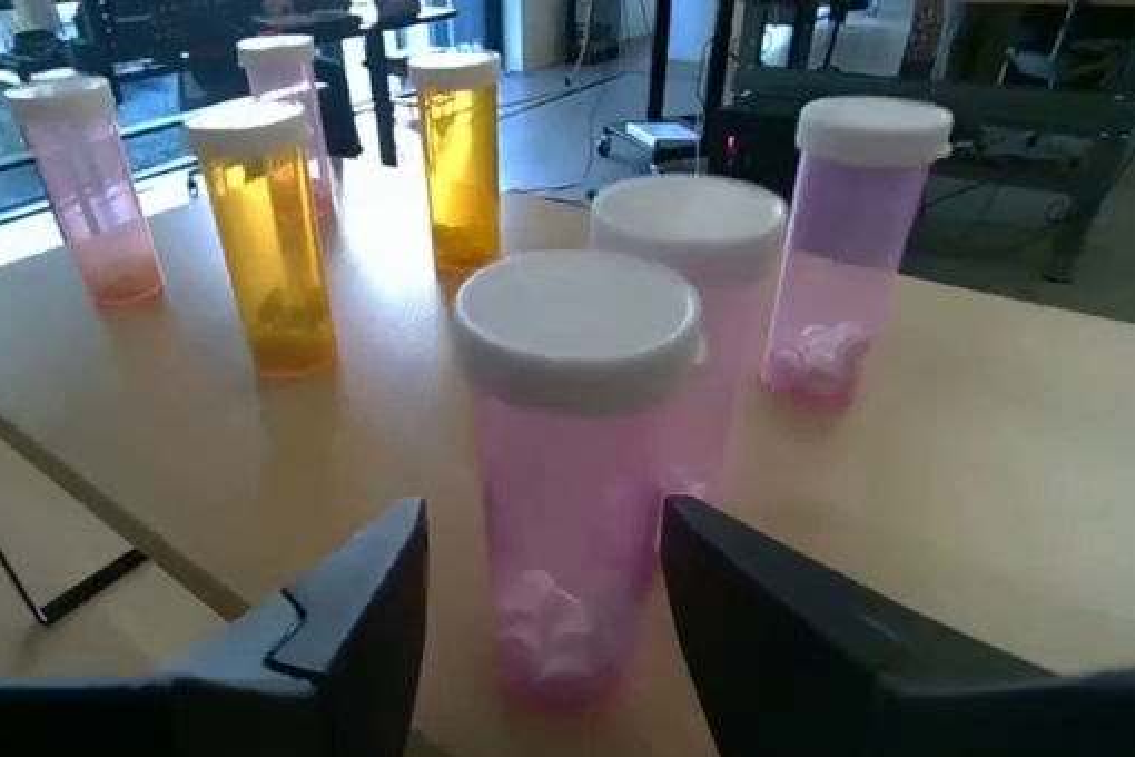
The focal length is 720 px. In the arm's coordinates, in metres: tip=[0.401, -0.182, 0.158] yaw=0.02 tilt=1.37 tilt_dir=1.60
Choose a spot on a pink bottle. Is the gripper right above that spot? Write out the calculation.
Pink bottle: at (575, 468)
Where the gripper would land: (558, 524)
Gap right in the image: about 0.001 m
Gap up in the image: about -0.019 m, after correcting for the viewing angle (in raw pixels, the point is above the landing spot)
Image right, in the arm's axes = (cos(yaw), sin(yaw)) = (cos(0.02), sin(0.02)) = (1.000, 0.020)
Image up, in the arm's axes = (-sin(yaw), cos(yaw)) = (-0.020, 1.000)
Move = gap right * image right + gap up * image up = 0.001 * (1.000, 0.020) + (-0.019) * (-0.020, 1.000) = (0.001, -0.019) m
Goal = tip + move = (0.401, -0.182) + (0.001, -0.019) = (0.402, -0.201) m
Length of the move = sqrt(0.001^2 + (-0.019)^2) = 0.019 m
Lined up (within 0.02 m)? 0.019 < 0.02, so yes
